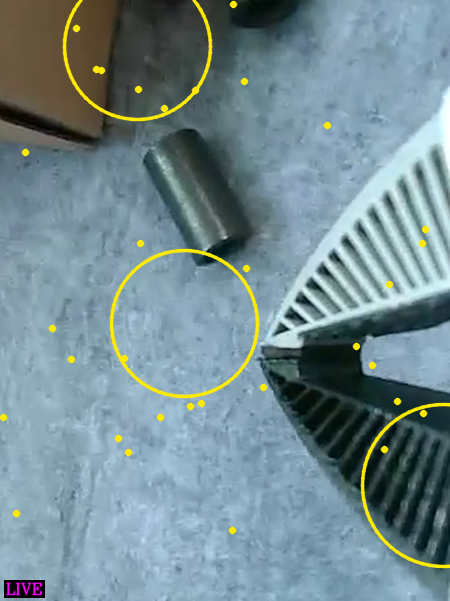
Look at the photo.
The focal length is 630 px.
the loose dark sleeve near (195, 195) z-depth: 168 millimeters
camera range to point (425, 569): 84 millimeters
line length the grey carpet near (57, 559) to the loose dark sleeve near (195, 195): 131 millimeters
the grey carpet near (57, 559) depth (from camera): 208 millimeters
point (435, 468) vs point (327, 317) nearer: Point (435, 468)
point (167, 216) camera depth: 187 millimeters
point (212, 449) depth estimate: 183 millimeters
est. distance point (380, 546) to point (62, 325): 115 millimeters
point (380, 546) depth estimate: 167 millimeters
